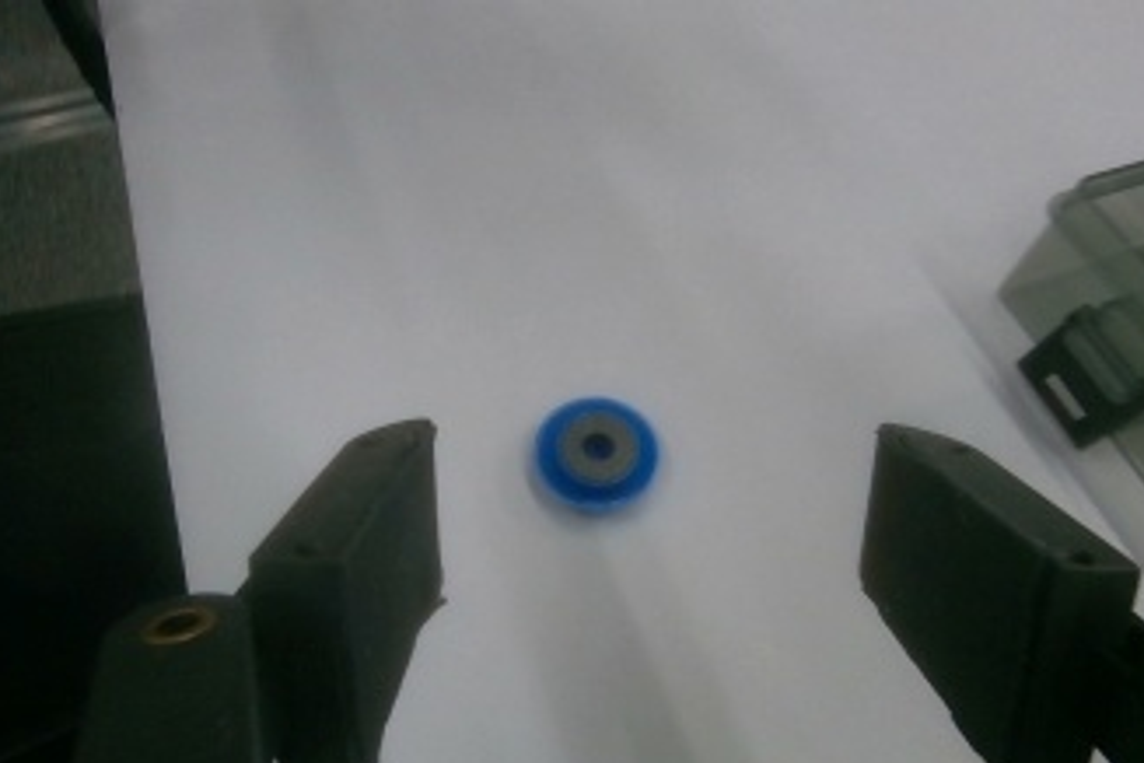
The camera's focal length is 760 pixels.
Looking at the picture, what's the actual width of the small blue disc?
1.1 inches
